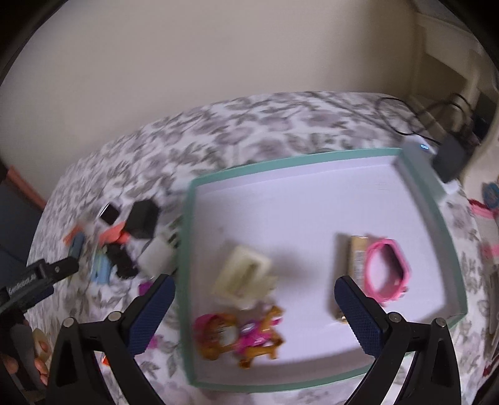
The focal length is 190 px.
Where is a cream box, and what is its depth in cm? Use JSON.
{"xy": [242, 273], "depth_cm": 16.5}
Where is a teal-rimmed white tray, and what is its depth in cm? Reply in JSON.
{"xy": [187, 237], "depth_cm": 19.9}
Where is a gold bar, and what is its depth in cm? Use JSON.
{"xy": [357, 259], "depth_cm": 15.1}
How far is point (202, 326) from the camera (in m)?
0.136
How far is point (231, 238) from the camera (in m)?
0.210
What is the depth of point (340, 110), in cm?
29.6
